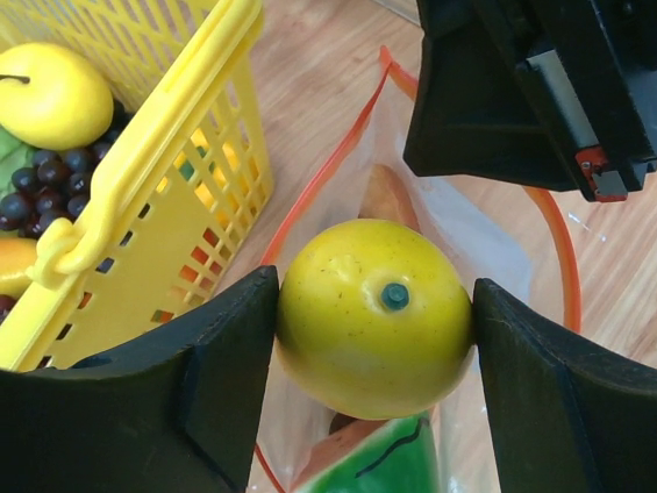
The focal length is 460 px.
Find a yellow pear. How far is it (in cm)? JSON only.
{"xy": [52, 97], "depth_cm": 33.1}
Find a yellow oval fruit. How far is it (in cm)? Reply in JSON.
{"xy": [375, 316], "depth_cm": 12.5}
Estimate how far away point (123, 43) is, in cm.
30.9
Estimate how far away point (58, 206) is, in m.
0.35
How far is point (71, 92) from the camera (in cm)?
33.5
